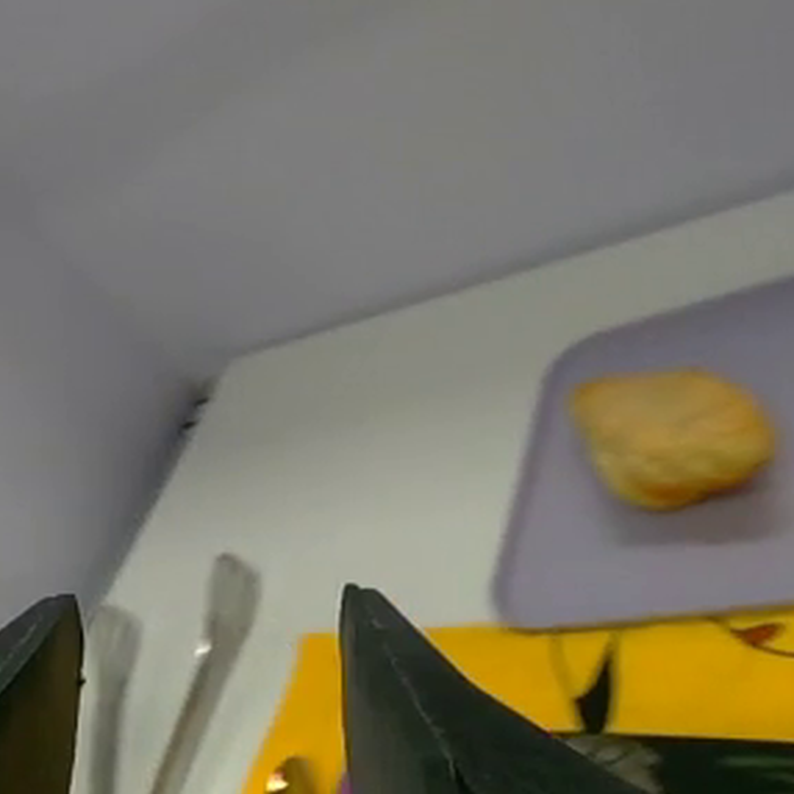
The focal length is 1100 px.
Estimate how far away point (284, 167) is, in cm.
83.4
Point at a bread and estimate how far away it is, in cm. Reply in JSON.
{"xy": [670, 434], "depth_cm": 52.7}
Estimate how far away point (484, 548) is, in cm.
64.5
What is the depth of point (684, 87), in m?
0.658
